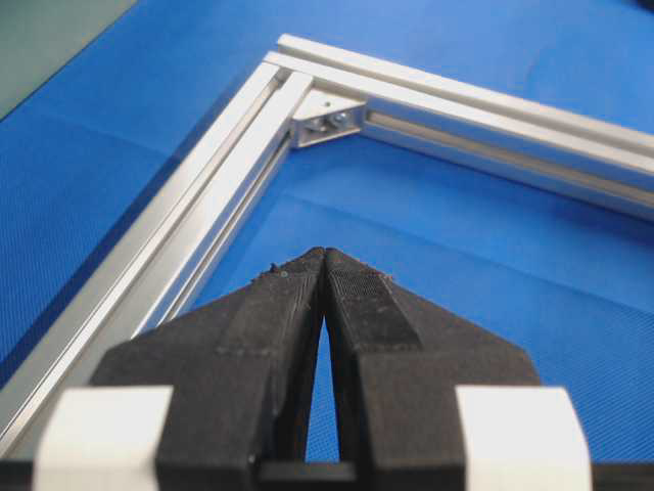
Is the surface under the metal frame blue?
Yes, it's blue
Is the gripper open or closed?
Closed, or very nearly so
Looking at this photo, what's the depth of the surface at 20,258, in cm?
26.9 cm
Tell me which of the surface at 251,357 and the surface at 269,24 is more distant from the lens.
The surface at 269,24
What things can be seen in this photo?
A silver metal frame with a corner bracket on a blue textured surface, a greyish-green area at the top left, and black gripper fingers with white parts at their base.
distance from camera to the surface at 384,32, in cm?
41.0 cm
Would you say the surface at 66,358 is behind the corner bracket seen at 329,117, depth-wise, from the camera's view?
No
